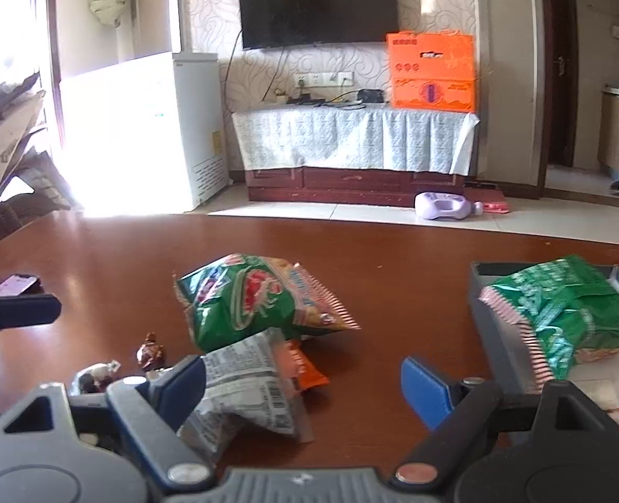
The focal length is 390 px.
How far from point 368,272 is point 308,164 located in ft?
5.362

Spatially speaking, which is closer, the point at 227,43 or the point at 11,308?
the point at 11,308

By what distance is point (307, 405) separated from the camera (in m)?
0.254

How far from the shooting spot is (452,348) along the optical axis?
0.296 meters

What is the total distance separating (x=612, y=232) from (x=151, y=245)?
2111 mm

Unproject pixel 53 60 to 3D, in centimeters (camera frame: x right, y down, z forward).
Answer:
(-154.5, -118.4, 178.8)

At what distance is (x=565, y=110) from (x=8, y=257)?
152.43 inches

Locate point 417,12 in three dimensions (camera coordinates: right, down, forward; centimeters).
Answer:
(61.7, -135.9, 185.0)

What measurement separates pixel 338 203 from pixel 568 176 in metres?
2.019

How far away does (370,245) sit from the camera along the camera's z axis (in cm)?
47.9

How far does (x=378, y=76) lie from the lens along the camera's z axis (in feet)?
6.801

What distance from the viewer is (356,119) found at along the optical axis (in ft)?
5.905

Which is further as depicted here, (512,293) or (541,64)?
(541,64)

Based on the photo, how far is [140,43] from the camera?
2282mm

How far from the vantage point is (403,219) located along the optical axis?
180.4cm

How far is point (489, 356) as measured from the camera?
269 millimetres

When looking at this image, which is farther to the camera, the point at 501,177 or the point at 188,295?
the point at 501,177

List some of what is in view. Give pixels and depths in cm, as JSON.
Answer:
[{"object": "orange carton", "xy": [433, 69], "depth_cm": 159.6}, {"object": "white freezer", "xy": [172, 122], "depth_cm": 180.9}, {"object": "grey box", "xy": [496, 350], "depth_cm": 25.1}, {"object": "silver bag", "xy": [245, 394], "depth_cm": 21.0}, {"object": "cloth-covered TV cabinet", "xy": [350, 143], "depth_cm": 186.8}, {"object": "phone", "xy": [15, 285], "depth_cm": 40.9}]
